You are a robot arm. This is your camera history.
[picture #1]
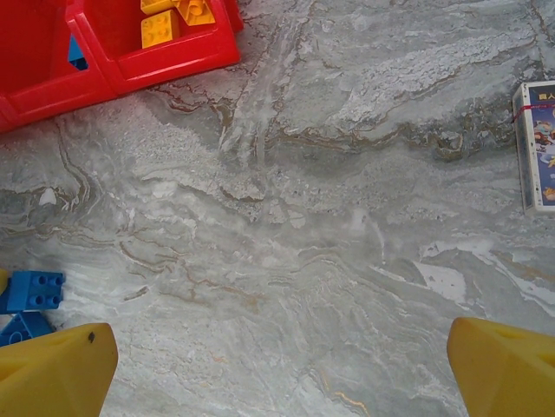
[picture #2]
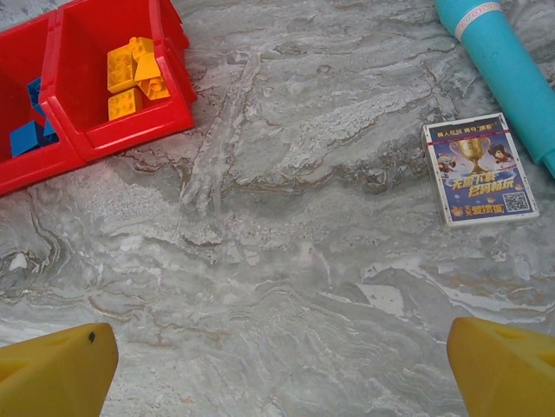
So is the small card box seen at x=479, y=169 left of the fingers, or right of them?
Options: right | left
right
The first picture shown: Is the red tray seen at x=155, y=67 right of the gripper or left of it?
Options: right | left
left
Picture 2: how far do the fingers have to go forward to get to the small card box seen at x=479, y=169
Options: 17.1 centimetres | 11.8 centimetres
17.1 centimetres
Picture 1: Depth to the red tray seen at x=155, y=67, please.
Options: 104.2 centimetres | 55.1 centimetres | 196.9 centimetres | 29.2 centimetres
29.2 centimetres
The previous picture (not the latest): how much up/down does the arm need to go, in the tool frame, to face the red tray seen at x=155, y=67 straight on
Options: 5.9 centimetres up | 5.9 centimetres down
5.9 centimetres up
